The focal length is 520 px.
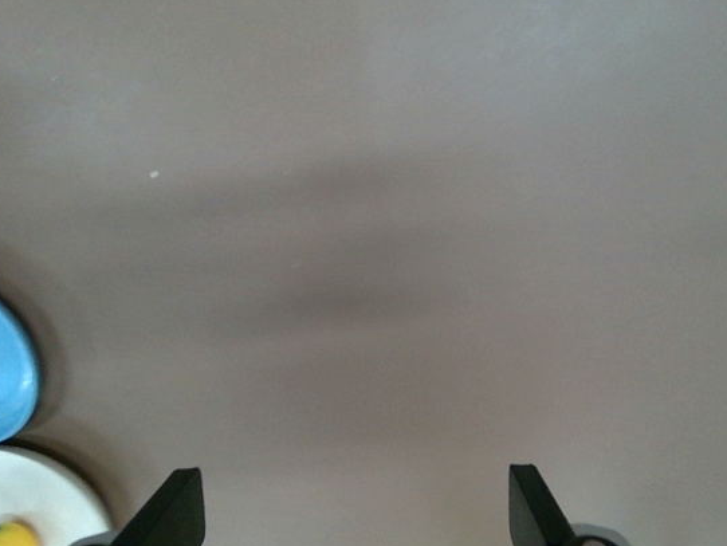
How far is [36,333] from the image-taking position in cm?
54.3

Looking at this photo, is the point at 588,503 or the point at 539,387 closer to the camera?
the point at 539,387

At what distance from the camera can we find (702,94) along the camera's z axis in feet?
1.26

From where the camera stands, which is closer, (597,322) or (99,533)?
(597,322)

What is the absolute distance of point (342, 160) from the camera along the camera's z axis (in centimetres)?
44.1

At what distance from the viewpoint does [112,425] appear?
0.57 metres

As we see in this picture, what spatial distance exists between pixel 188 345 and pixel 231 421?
0.307 ft

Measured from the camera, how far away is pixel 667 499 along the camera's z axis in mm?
500

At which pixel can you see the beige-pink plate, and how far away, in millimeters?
(59, 501), 584 millimeters

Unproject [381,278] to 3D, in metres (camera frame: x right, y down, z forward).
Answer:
(0.017, 0.005, 0.469)

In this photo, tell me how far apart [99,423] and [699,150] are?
24.92 inches

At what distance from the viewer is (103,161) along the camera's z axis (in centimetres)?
47.3

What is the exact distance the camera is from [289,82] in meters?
0.43

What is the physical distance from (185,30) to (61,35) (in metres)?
0.11

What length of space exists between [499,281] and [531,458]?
193 mm

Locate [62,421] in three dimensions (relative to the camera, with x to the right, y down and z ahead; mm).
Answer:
(-328, 163, 576)

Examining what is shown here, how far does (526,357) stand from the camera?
0.47 metres

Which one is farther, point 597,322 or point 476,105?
point 597,322
